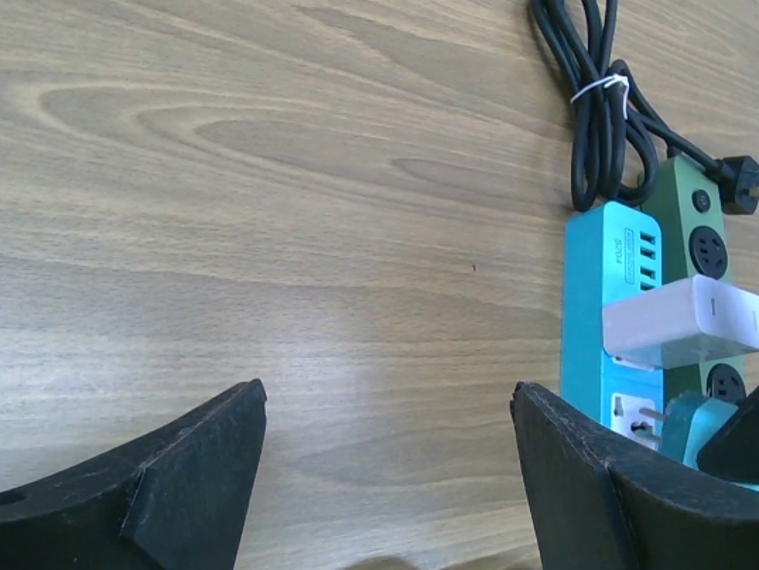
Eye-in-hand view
Q: To close up the space between the gripper and the cyan power strip seen at column 612, row 253, which way should the gripper move sideways?
A: right
Q: Should the green power strip seen at column 684, row 202 go down or up in the frame in order to reach the white charger?
A: down
Q: Looking at the image, is the white charger to the left or to the right of the gripper's fingertips?
A: right
Q: Toward which side of the image, left or right, must the green power strip seen at column 684, row 202 move to be horizontally centred?
A: left
